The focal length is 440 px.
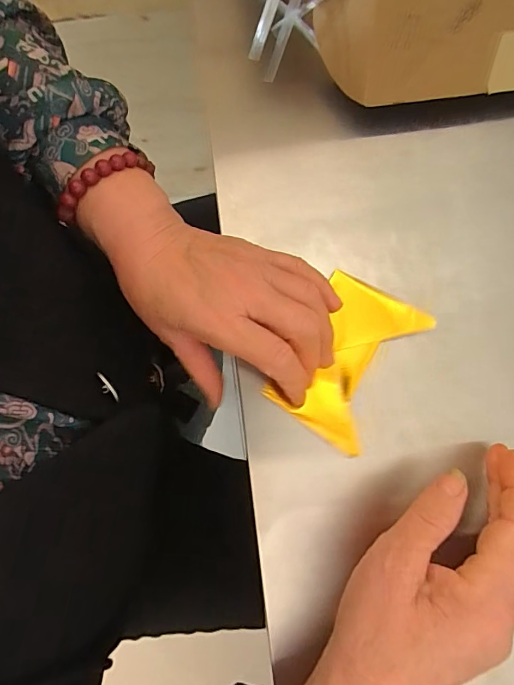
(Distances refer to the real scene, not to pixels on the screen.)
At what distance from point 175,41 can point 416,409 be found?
1.860 ft

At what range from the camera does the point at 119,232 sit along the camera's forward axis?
0.851ft

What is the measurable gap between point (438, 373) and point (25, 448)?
25.0 cm

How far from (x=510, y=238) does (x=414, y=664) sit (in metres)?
0.264

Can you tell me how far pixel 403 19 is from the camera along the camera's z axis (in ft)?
0.859

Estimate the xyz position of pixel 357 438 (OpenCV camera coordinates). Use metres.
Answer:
(0.065, 0.060, 0.294)

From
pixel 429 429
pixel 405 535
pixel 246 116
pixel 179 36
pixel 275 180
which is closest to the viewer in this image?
pixel 405 535

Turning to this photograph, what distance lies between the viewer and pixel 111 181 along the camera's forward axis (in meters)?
0.261

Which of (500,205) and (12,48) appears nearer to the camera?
(12,48)

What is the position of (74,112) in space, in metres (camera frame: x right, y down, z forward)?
(-0.115, -0.146, 0.258)

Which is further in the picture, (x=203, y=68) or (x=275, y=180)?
(x=275, y=180)

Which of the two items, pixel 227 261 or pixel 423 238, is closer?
pixel 227 261

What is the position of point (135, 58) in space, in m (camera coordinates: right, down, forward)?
(-0.186, -0.436, 0.615)

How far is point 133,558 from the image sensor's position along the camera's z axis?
0.464 metres

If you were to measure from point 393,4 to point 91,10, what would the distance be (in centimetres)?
43.6

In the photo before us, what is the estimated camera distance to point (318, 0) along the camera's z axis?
0.903 feet

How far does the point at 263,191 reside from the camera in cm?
95.6

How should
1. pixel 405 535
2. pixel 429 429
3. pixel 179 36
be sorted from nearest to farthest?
pixel 405 535 → pixel 429 429 → pixel 179 36

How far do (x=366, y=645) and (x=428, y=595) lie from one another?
38mm

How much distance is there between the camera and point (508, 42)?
28.1cm

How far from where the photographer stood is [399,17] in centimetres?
26.2

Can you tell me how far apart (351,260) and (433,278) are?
2.31 inches

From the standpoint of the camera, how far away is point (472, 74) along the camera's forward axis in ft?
0.968
